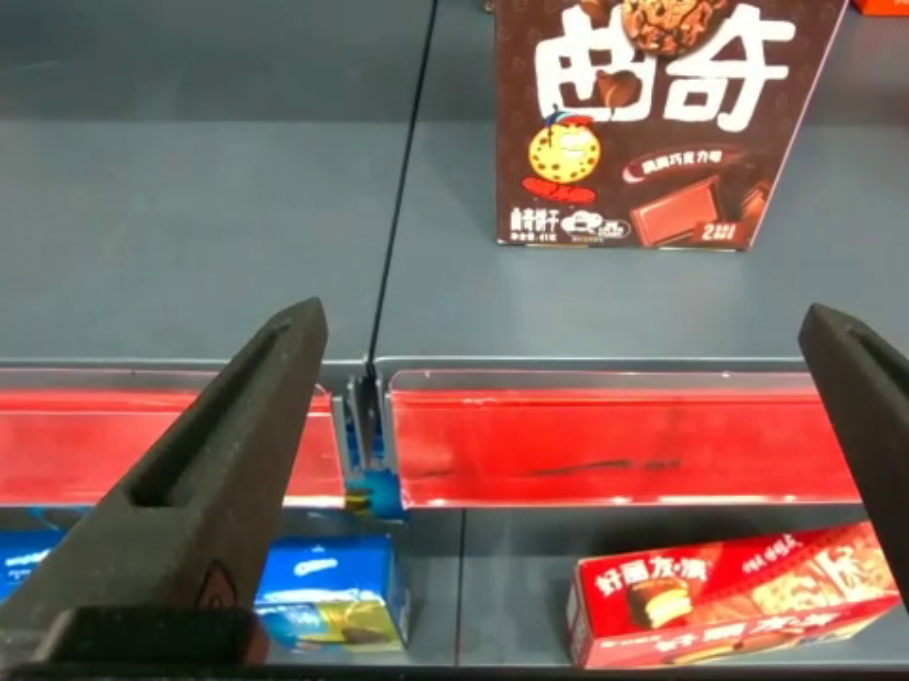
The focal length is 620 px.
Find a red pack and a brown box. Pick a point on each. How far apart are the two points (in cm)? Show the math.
Red pack: pixel (692, 604), depth ≈ 48.5 cm
Brown box: pixel (654, 87), depth ≈ 20.5 cm
Difference across the image ≈ 30.8 cm
Depth difference = 48.5 - 20.5 = 28.0 cm
Distance = sqrt(difference across the image^2 + depth difference^2) = sqrt(30.8^2 + 28.0^2) = 41.6 cm
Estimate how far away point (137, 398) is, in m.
0.210
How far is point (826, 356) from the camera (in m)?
0.114
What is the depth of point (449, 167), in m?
0.274
